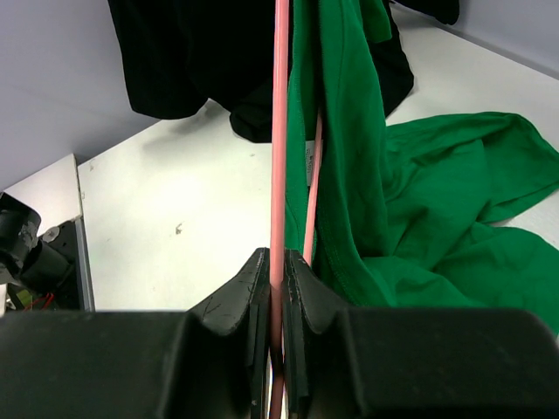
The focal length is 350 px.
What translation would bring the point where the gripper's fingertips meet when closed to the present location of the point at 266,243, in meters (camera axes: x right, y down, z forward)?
(-0.012, 0.025, 0.289)

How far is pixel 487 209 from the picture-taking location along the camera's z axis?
14.64 inches

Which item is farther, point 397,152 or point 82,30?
point 82,30

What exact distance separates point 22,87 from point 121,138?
0.592ft

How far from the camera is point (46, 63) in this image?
56.2cm

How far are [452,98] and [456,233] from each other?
0.261 metres

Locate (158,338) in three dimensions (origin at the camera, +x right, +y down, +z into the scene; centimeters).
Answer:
(-1.1, 1.3, 3.3)

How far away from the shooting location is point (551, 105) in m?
0.450

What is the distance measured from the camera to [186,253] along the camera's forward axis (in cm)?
46.4

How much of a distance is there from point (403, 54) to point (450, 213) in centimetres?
34.8

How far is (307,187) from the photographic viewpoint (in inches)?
7.06

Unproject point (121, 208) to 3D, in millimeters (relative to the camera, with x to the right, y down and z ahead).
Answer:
(-249, 0, 553)

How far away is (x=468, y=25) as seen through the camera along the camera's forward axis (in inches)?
23.53

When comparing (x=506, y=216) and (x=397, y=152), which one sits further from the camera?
(x=397, y=152)

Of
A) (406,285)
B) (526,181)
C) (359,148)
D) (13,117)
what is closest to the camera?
(359,148)

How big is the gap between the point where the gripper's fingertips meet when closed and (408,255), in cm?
24.2

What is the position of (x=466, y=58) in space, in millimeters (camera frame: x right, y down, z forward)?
(306, -241, 547)

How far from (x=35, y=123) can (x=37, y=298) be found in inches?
12.94

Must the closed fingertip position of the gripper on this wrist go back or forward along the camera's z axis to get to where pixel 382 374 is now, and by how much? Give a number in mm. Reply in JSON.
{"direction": "back", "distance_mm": 119}

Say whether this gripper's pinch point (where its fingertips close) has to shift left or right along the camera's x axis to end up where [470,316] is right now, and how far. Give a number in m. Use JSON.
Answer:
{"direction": "right", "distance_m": 0.018}

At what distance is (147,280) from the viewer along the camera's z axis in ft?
1.492

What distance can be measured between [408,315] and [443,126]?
0.475m

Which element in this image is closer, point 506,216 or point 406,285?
point 406,285

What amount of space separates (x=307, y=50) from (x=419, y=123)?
0.367m

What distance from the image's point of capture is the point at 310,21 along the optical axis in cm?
15.1

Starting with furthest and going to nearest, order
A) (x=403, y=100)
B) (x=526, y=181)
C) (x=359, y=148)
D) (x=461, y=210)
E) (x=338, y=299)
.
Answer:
(x=403, y=100) → (x=526, y=181) → (x=461, y=210) → (x=359, y=148) → (x=338, y=299)

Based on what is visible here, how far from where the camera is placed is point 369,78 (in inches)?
7.60
